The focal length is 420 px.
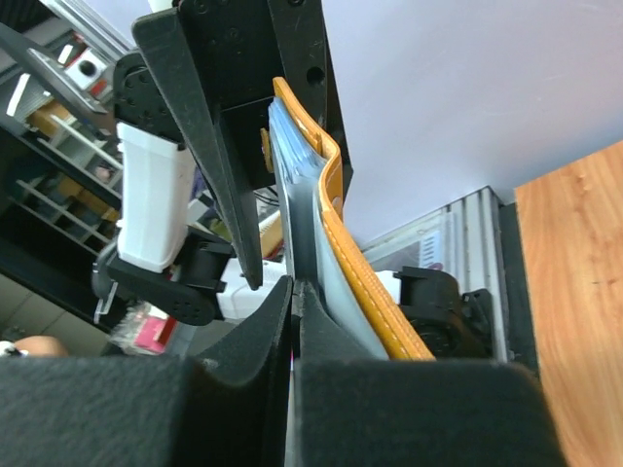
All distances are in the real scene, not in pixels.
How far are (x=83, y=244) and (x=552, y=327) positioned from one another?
4.563 m

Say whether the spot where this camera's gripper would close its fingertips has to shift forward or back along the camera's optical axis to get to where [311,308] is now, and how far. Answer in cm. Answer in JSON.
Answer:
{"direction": "back", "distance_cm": 4.0}

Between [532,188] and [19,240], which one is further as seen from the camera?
[19,240]

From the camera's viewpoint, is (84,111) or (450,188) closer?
(84,111)

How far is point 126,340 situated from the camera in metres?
3.495

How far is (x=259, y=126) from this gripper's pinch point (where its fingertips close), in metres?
0.086

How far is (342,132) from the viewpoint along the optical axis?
215 millimetres

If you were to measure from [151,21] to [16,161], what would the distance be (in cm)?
481.4

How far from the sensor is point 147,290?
17.52 inches

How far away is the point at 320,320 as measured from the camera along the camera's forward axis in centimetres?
10.0

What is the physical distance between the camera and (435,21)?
53.2 cm

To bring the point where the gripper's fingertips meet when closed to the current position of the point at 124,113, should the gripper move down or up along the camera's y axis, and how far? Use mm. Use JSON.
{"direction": "up", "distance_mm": 106}

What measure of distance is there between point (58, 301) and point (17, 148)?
1.569 m

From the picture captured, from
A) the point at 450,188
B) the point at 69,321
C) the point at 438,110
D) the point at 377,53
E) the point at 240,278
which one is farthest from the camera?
the point at 69,321

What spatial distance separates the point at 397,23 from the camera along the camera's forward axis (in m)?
0.544

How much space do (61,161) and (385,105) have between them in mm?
4303

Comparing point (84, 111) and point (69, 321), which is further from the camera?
point (69, 321)

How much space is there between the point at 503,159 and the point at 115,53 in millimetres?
624

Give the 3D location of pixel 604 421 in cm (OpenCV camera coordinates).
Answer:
(26.4, 16.9, 37.2)

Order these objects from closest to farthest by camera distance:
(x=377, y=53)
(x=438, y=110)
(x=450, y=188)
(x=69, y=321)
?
(x=377, y=53), (x=438, y=110), (x=450, y=188), (x=69, y=321)

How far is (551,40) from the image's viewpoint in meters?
0.515

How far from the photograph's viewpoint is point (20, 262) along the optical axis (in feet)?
12.338

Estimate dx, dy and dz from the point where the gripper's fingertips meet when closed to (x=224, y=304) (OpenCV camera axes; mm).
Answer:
(-89, 58, 304)

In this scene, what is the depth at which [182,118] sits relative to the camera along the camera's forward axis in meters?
0.176

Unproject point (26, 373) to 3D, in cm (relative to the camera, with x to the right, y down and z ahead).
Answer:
(-2.3, 1.1, 3.3)

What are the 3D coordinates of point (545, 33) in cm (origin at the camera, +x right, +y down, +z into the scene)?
(29.0, -24.8, 51.1)

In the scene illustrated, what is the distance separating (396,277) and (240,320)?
17.7 centimetres
